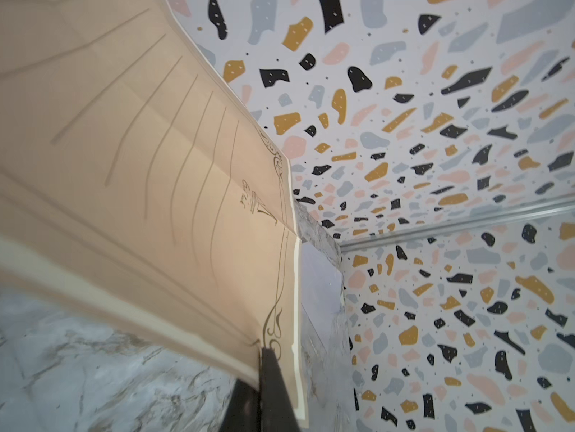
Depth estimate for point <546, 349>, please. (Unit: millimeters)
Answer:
615
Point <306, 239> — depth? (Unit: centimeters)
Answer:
59.9
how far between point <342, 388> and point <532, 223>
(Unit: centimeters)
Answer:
64.0
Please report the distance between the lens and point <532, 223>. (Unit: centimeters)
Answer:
70.8
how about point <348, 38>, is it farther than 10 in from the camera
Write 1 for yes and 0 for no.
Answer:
1
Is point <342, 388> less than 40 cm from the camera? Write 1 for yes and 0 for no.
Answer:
0
